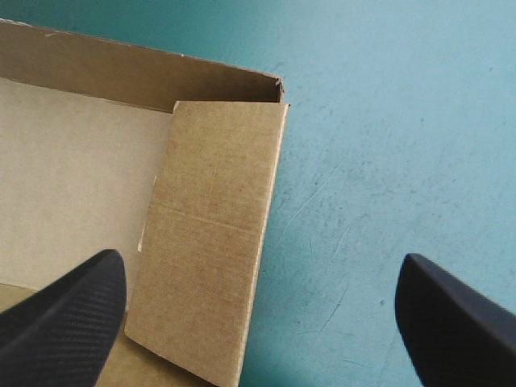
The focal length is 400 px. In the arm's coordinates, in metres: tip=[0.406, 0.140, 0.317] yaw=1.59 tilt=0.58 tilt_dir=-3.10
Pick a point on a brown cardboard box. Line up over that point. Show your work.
Brown cardboard box: at (114, 164)
Spot straight below the gripper: (259, 271)
Error right in the image ≈ -0.134 m
Error up in the image ≈ 0.089 m
Image right, in the arm's axes = (cos(yaw), sin(yaw)) = (cos(1.59), sin(1.59)) = (-0.019, 1.000)
Image up, in the arm's axes = (-sin(yaw), cos(yaw)) = (-1.000, -0.019)
Move = error right * image right + error up * image up = -0.134 * (-0.019, 1.000) + 0.089 * (-1.000, -0.019) = (-0.086, -0.136) m
Goal = tip + move = (0.406, 0.140) + (-0.086, -0.136) = (0.320, 0.004) m
Length of the move = sqrt((-0.086)^2 + (-0.136)^2) = 0.161 m
Already lined up (within 0.02 m)? 0.161 >= 0.02, so no
